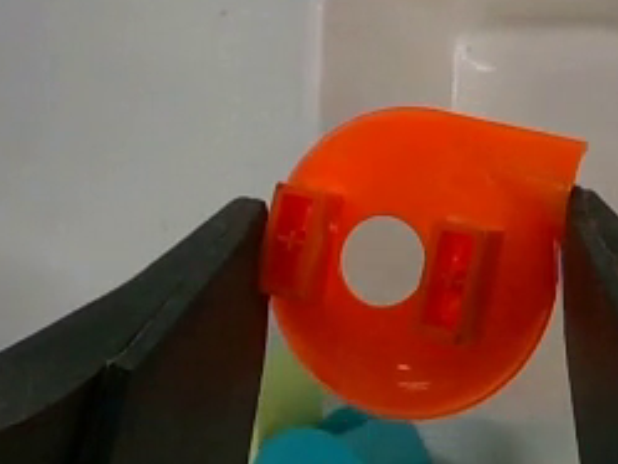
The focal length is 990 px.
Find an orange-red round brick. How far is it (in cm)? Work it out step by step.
Position in the image: (423, 343)
Edge pixels: (381, 415), (442, 111)
Size in the image = √((442 - 381)² + (415 - 111)²) = 310 px
Real size ≈ 4.6 cm
Distance = focal length · real size / size in the image = 990 · 4.6 / 310 = 14.7 cm
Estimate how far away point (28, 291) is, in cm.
32.5
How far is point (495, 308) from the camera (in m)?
0.14
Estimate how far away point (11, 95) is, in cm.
33.5
